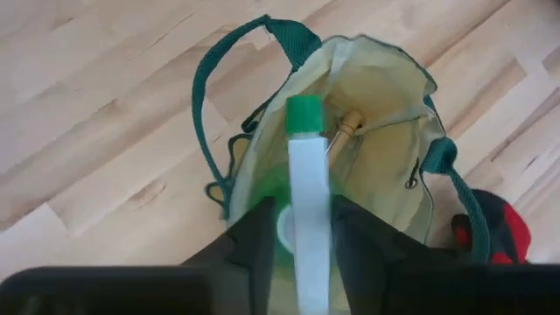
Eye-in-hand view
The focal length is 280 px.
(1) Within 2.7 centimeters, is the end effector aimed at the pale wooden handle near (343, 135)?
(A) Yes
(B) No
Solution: B
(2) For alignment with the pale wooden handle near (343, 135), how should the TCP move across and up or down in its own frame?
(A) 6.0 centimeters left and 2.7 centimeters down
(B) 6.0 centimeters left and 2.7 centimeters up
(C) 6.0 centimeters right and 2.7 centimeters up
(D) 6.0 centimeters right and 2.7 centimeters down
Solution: D
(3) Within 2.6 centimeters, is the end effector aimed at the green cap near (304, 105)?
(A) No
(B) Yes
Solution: A
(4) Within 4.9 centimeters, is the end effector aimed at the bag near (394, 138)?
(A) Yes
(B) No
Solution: B
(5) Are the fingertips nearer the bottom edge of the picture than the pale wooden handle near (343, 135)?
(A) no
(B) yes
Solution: B
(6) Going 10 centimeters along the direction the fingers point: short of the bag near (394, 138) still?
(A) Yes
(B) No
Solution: A
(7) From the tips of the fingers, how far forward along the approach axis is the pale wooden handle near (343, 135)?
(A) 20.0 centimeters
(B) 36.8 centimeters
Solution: A
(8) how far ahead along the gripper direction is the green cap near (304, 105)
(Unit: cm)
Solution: 0.9 centimeters.
